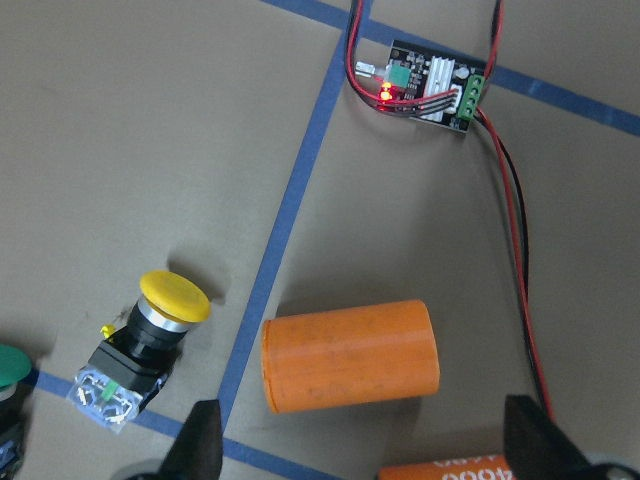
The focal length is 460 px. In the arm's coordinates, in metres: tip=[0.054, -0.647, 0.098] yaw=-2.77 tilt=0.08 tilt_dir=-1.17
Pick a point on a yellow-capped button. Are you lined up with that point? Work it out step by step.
Yellow-capped button: pixel (167, 290)
Going straight down, the gripper lands at: (351, 363)
Gap right in the picture ≈ -0.088 m
Gap up in the picture ≈ 0.033 m
Picture right, in the arm's axes = (cos(yaw), sin(yaw)) = (cos(-2.77), sin(-2.77)) = (-0.932, -0.363)
Picture up, in the arm's axes = (-sin(yaw), cos(yaw)) = (0.363, -0.932)
Move = gap right * picture right + gap up * picture up = -0.088 * (-0.932, -0.363) + 0.033 * (0.363, -0.932) = (0.094, 0.001) m
Target = tip + move = (0.054, -0.647) + (0.094, 0.001) = (0.148, -0.646) m
Distance to move = sqrt(0.094^2 + 0.001^2) = 0.094 m
Lined up (within 0.02 m)? 0.094 >= 0.02, so no
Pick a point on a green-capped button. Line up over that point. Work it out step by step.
Green-capped button: pixel (14, 360)
Going straight down, the gripper lands at: (351, 363)
Gap right in the picture ≈ -0.177 m
Gap up in the picture ≈ -0.005 m
Picture right, in the arm's axes = (cos(yaw), sin(yaw)) = (cos(-2.77), sin(-2.77)) = (-0.932, -0.363)
Picture up, in the arm's axes = (-sin(yaw), cos(yaw)) = (0.363, -0.932)
Move = gap right * picture right + gap up * picture up = -0.177 * (-0.932, -0.363) + (-0.005) * (0.363, -0.932) = (0.163, 0.069) m
Target = tip + move = (0.054, -0.647) + (0.163, 0.069) = (0.217, -0.578) m
Distance to move = sqrt(0.163^2 + 0.069^2) = 0.177 m
Lined up to begin with (within 0.02 m)? 0.177 >= 0.02, so no
